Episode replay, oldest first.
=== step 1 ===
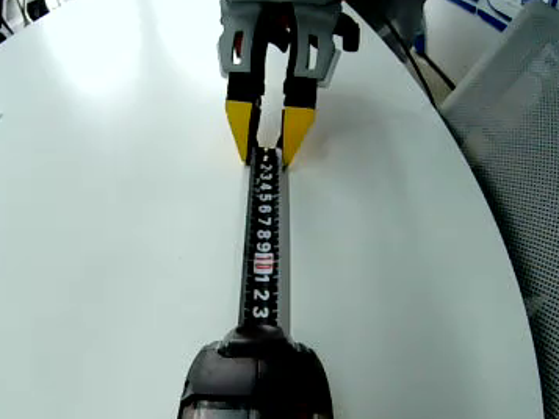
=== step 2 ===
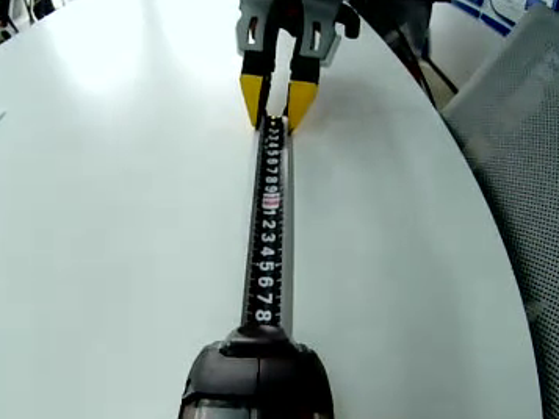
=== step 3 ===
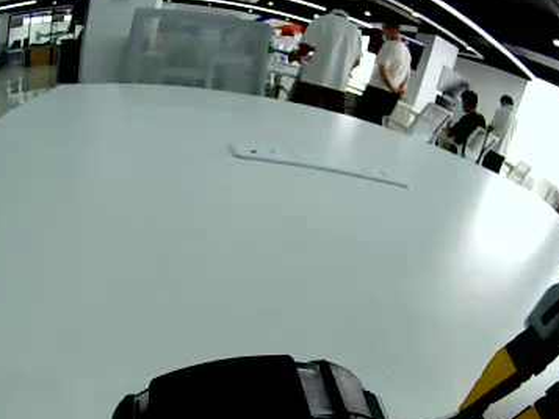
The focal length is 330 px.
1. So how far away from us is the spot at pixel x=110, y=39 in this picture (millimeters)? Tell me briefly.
It's about 3787 mm away.
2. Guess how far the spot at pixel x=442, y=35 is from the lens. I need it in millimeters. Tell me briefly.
Its depth is about 5417 mm.
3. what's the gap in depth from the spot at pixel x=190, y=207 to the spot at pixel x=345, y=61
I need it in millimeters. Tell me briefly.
by 2549 mm
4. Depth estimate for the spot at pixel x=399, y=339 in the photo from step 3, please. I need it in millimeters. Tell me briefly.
It's about 208 mm away.
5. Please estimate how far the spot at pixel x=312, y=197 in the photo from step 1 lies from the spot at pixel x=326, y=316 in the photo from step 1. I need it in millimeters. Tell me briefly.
Straight line: 91 mm.
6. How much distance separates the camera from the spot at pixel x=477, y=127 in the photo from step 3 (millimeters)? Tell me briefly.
3672 mm or so.
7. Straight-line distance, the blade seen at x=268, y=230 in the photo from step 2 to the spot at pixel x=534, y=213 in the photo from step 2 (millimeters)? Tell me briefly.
Just about 240 mm.
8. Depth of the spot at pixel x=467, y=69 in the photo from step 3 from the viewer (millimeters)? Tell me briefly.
5739 mm, roughly.
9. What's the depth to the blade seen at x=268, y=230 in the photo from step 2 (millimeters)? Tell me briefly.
Somewhere near 210 mm.
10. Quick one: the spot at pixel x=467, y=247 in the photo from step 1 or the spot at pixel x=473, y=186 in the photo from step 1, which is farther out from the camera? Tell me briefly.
The spot at pixel x=473, y=186 in the photo from step 1 is further away.
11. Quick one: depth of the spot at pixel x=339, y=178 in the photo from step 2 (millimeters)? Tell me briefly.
Maybe 254 mm.
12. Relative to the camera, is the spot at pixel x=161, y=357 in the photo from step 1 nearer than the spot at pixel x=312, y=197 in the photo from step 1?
yes
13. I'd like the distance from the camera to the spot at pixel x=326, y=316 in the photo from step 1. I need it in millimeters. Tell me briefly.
It's roughly 176 mm from the lens.
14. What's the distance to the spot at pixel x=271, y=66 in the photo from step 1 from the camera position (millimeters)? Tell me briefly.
It's about 393 mm away.
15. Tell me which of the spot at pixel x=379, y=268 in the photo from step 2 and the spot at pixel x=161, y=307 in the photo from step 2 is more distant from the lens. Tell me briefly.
It's the spot at pixel x=379, y=268 in the photo from step 2.
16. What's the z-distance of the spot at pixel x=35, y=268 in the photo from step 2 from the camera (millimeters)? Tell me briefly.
The depth is 187 mm.
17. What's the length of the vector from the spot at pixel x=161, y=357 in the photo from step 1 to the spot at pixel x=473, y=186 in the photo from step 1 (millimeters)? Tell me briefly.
My estimate is 279 mm.
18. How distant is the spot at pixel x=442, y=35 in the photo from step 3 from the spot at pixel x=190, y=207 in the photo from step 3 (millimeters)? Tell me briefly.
7091 mm or so.
